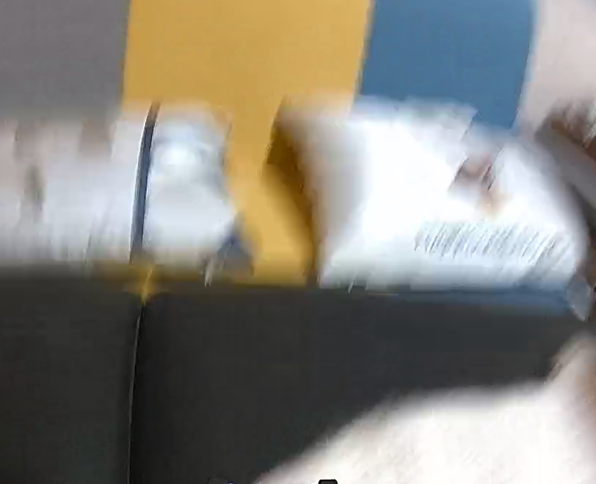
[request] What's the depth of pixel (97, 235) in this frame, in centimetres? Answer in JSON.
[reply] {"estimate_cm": 43.9}
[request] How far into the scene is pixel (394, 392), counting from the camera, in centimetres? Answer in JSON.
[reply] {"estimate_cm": 19.2}
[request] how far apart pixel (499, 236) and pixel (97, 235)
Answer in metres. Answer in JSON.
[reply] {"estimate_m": 0.533}
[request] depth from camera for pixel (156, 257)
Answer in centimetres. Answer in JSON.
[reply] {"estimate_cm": 46.2}
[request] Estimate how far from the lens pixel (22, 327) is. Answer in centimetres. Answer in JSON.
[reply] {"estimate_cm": 18.5}
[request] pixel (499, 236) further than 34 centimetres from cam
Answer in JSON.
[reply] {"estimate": true}
